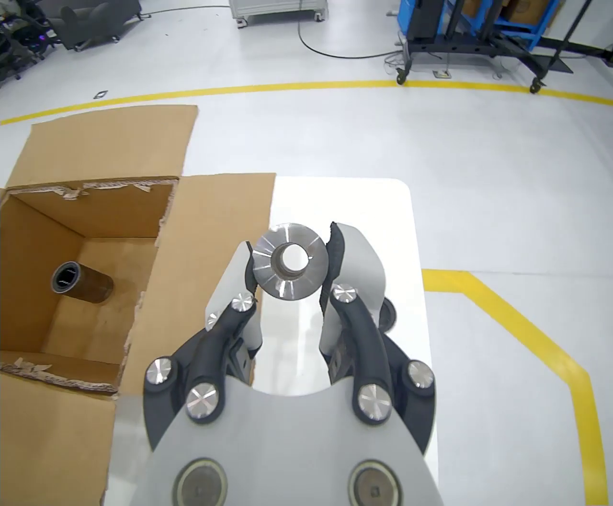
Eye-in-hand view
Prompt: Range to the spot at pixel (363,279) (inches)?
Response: 3 inches

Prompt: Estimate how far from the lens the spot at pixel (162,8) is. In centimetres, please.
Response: 276 centimetres

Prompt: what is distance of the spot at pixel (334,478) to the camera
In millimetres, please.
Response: 45 millimetres

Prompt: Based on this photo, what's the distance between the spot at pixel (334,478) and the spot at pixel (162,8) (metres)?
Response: 4.59 metres

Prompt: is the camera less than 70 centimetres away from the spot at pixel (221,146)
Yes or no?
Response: no

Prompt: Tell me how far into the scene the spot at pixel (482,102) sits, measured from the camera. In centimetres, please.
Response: 143 centimetres

